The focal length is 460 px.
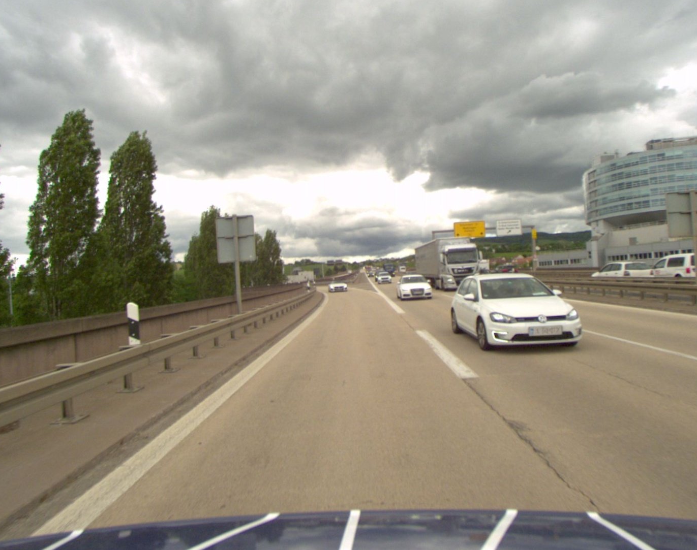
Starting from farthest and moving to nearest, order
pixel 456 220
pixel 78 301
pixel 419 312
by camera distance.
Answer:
pixel 456 220 → pixel 78 301 → pixel 419 312

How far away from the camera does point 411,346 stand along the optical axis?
33.5ft

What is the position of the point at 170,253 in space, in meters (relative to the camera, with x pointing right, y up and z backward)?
(-14.42, 1.75, -37.96)

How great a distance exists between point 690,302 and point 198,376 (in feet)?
50.3

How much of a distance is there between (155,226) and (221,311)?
2478cm

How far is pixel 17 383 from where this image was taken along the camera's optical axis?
18.7ft

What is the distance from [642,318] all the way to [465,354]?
7137 millimetres

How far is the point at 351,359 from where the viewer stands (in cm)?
924

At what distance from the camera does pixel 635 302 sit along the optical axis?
16053 mm

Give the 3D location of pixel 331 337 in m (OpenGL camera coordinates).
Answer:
(-0.44, -1.73, -12.71)

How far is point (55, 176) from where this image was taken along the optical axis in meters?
27.1

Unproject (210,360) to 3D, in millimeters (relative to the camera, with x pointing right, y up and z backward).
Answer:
(-2803, -1747, -9458)

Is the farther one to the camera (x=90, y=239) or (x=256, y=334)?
(x=90, y=239)

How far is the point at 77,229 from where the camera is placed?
26.8 metres

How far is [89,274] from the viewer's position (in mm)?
25948

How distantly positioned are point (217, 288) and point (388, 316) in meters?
60.6

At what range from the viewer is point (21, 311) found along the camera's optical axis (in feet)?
80.5

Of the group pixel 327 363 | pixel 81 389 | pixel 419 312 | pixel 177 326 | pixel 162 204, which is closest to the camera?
pixel 81 389

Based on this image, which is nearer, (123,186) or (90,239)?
(90,239)

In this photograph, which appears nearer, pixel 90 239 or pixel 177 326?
pixel 177 326

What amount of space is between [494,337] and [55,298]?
85.2ft

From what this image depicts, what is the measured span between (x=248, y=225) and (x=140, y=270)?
23157mm

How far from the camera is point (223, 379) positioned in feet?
25.6
